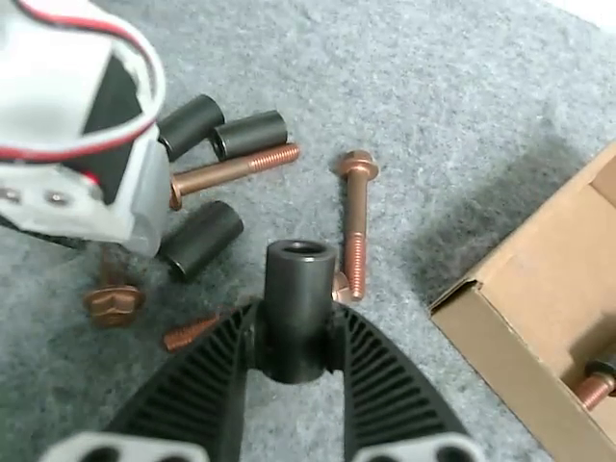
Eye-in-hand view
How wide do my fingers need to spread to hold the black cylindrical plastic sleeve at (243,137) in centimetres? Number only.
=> 1.6
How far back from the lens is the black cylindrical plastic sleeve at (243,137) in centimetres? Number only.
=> 20.0
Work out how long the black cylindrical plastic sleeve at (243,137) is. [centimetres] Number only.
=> 3.5
